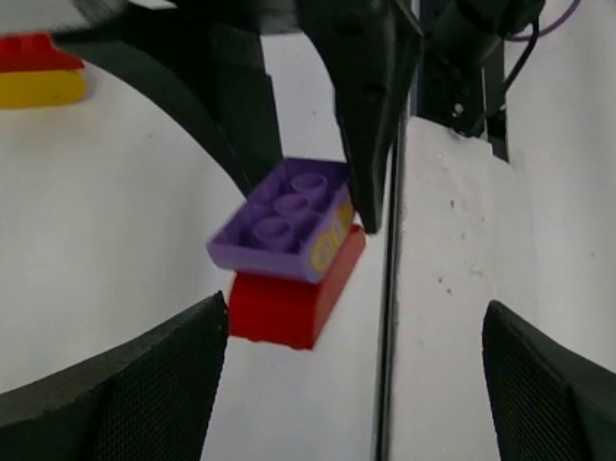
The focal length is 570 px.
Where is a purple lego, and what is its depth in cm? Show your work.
Pixel: (290, 227)
Endpoints: (239, 209), (350, 226)
Size in the image = √((350 - 239)² + (226 - 209)²) = 112 px
Physical size ≈ 3.8 cm
Distance = focal length · physical size / size in the image = 570 · 3.8 / 112 = 19.3 cm
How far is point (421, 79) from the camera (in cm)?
55.7
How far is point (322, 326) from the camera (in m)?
0.19
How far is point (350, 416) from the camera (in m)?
0.39
